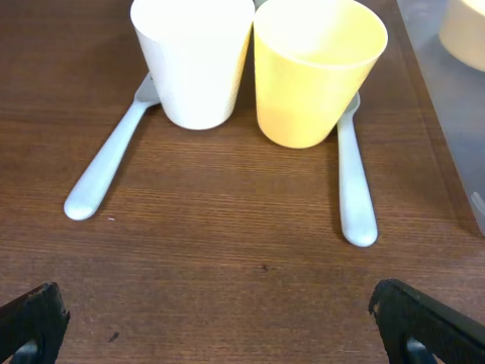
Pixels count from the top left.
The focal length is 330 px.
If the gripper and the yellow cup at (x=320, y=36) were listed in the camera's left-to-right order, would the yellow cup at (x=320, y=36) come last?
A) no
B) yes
B) yes
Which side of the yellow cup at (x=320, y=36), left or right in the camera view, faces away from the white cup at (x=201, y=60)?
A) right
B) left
A) right
